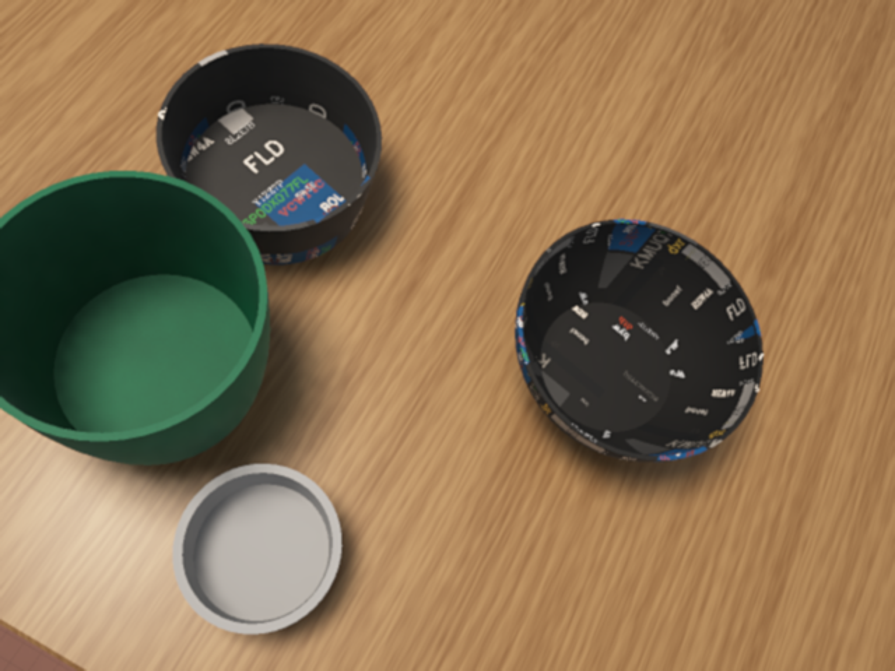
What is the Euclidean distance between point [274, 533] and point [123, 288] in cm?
13.3 cm

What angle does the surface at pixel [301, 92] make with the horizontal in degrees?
83°

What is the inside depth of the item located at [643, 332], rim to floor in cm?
4.6 cm

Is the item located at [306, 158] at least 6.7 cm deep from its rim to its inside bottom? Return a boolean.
False

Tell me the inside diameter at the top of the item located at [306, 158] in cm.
9.5 cm

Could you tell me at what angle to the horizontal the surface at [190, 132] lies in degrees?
82°

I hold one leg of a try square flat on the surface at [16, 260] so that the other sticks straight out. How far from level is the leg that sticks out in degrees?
2°

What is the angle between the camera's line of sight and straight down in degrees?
22°

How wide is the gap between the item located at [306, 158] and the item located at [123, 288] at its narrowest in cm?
0.6 cm

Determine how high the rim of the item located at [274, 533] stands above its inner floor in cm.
2.2 cm

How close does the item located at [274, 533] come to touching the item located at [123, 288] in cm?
1.4 cm

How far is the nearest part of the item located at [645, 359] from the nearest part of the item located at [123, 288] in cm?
10.3 cm

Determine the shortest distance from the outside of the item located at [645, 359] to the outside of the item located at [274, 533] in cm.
9.5 cm

